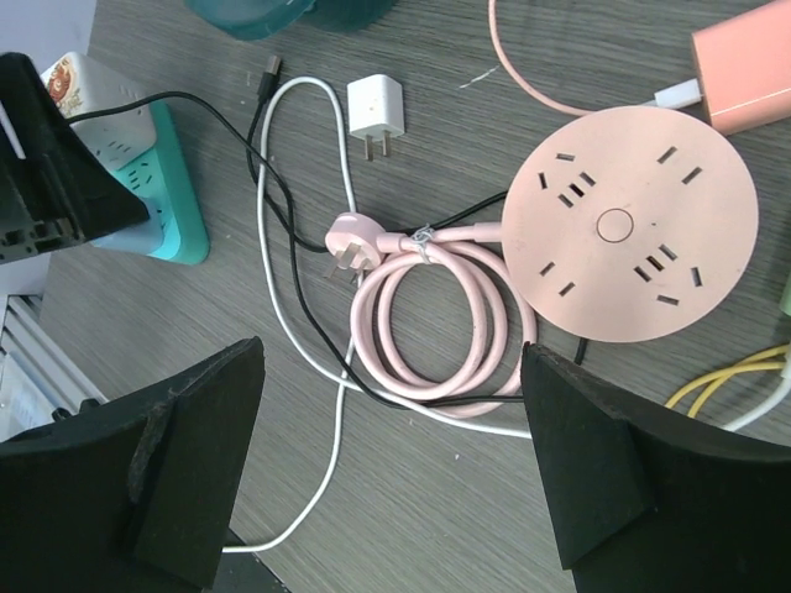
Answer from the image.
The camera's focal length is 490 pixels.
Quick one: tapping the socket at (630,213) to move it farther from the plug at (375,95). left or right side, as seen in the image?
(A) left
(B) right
A
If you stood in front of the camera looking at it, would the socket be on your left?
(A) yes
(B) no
A
